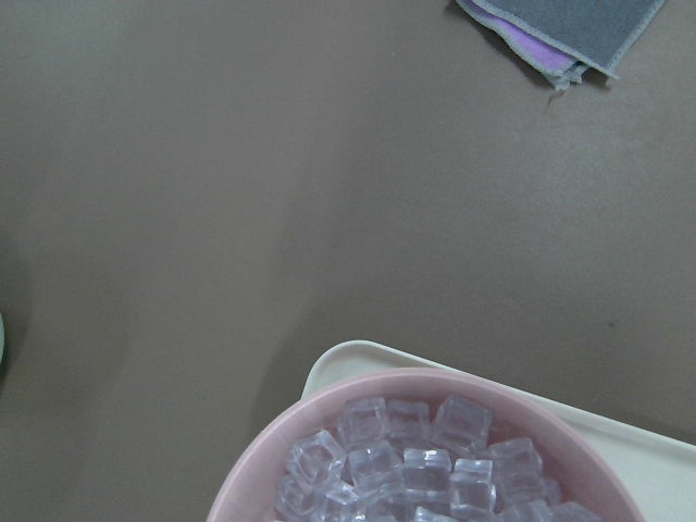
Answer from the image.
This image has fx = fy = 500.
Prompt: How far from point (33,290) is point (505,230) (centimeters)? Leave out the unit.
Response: 35.0

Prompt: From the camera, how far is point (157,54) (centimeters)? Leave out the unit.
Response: 41.1

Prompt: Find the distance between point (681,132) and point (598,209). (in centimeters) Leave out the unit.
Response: 7.7

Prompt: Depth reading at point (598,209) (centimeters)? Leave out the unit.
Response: 33.3

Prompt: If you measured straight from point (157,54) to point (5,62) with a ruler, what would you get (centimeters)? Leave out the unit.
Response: 14.3

